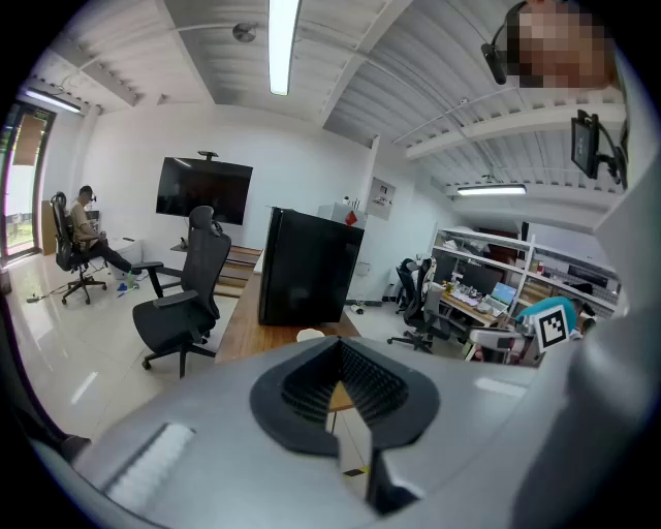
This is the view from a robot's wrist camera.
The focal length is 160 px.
**Next: point column 418, row 205 or point column 356, row 250, which is closer to the camera?**
Point column 356, row 250.

**Give me the range from the camera to point column 376, row 151. (Unit: cm) Roughly is fine.**
214cm.

**How much distance separates the camera from point column 274, row 146 in cm? Roughly is fine.**
183cm.

**Give me the depth of point column 216, row 146. (Unit: cm) Roughly is fine.**
155cm.

**depth of point column 256, row 149
(Unit: cm) Roughly is fine.**
176cm.

**How distant is point column 256, row 149 from point column 216, row 146 in cm? Roughly is fine.**
59cm.

**Let me know the depth of point column 470, row 249. (Unit: cm) Roughly is fine.**
309cm.

**I want to know how far point column 376, row 151 is from point column 470, row 249. (Unit: cm) Roughly is fine.**
318cm.

